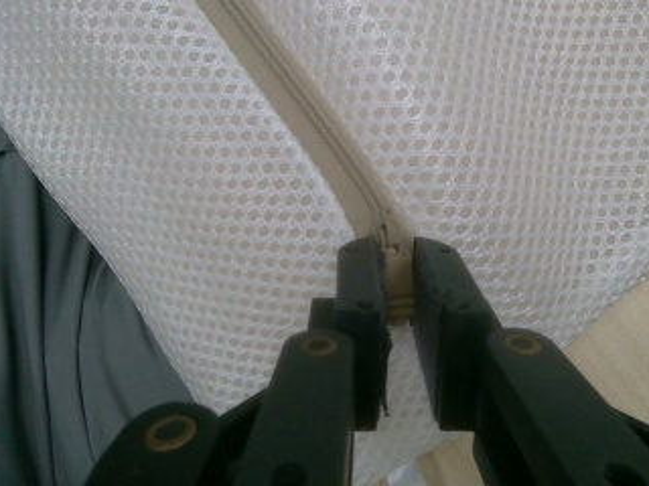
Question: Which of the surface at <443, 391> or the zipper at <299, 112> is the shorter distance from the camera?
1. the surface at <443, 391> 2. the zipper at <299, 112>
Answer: 1

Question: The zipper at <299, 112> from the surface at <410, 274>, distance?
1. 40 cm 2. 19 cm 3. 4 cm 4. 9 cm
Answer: 3

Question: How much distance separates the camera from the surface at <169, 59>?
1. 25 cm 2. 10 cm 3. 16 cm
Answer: 2

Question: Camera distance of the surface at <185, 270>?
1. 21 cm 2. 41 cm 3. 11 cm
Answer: 3

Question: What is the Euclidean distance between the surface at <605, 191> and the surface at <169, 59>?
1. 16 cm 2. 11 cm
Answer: 2

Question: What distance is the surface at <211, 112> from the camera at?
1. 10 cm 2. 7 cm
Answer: 1

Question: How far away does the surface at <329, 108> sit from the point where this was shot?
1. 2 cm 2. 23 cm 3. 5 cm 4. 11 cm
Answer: 4

